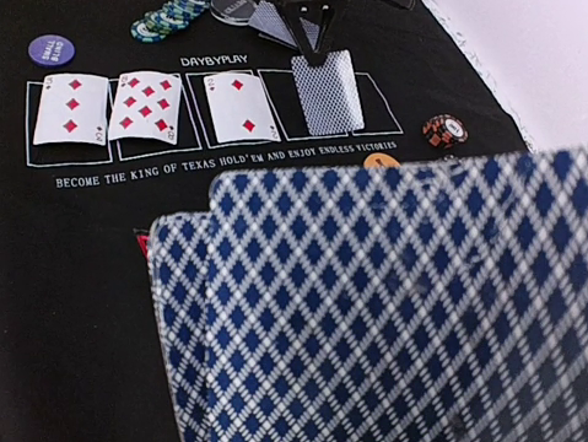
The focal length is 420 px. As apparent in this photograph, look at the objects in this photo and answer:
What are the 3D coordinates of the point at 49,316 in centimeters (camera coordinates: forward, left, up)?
(23.4, 15.8, -5.9)

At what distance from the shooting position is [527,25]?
553 mm

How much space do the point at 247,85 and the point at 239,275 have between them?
37.5cm

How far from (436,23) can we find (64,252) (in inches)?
26.44

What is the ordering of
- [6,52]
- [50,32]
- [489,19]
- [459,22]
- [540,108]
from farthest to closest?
1. [459,22]
2. [489,19]
3. [540,108]
4. [50,32]
5. [6,52]

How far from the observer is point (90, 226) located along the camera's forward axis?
27.9 cm

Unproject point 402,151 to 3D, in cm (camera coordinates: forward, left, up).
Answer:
(43.6, -11.5, 7.5)

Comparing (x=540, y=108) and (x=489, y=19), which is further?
(x=489, y=19)

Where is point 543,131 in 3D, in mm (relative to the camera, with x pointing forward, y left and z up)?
(567, -388, 145)

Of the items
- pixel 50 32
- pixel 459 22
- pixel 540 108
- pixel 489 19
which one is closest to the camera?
pixel 50 32

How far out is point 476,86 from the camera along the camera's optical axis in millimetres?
586

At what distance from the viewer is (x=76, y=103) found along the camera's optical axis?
314mm

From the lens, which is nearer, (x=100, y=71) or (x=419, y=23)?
(x=100, y=71)

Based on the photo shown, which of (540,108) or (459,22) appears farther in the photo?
(459,22)

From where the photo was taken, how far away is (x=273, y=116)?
0.394 meters

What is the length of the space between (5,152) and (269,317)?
31.6cm

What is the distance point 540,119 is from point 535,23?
0.520 feet

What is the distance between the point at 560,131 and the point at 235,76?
0.483 metres

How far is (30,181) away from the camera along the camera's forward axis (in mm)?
269

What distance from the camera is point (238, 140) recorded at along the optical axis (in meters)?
0.366

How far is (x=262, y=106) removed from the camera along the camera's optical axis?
0.392 m

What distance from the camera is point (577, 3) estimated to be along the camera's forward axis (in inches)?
18.33

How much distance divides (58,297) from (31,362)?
4.7cm
